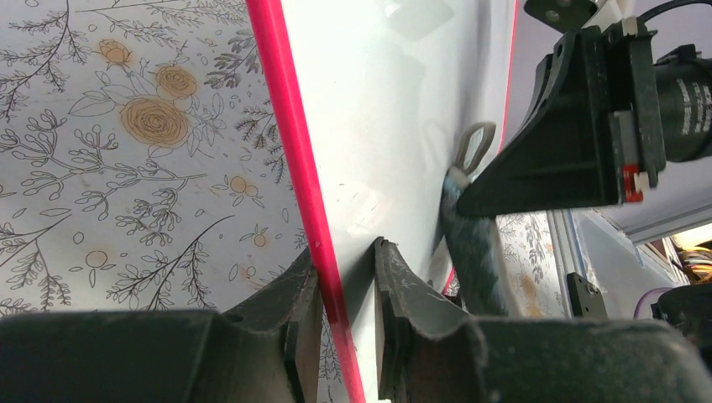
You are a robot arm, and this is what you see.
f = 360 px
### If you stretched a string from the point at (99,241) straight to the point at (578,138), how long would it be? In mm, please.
approximately 268 millimetres

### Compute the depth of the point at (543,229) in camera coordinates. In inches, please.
approximately 19.7 inches

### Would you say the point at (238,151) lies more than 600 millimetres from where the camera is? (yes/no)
no

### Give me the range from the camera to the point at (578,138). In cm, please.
approximately 20.4 centimetres

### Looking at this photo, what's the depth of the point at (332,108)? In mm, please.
approximately 99 millimetres

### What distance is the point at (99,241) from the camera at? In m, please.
approximately 0.186 metres

